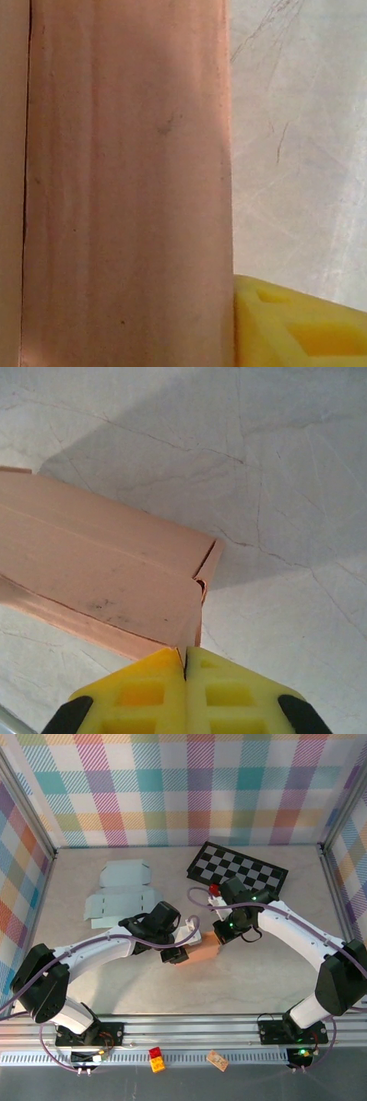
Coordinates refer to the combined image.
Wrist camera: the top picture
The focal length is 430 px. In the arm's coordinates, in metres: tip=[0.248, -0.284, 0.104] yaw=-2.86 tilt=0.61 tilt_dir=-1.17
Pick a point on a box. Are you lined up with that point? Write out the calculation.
Box: pixel (105, 137)
Where the gripper would land if lowered straight down: (124, 300)
Offset right in the image ≈ -0.002 m
Offset up in the image ≈ 0.034 m
Image right, in the arm's axes = (cos(yaw), sin(yaw)) = (cos(-2.86), sin(-2.86)) = (-0.961, -0.278)
Image up, in the arm's axes = (-sin(yaw), cos(yaw)) = (0.278, -0.961)
Move = offset right × image right + offset up × image up = -0.002 × (-0.961, -0.278) + 0.034 × (0.278, -0.961) = (0.011, -0.032) m
Target = tip + move = (0.248, -0.284) + (0.011, -0.032) = (0.259, -0.316) m
Distance to move = √(0.011² + (-0.032)²) = 0.034 m
Lined up (within 0.02 m)? 0.034 ≥ 0.02, so no
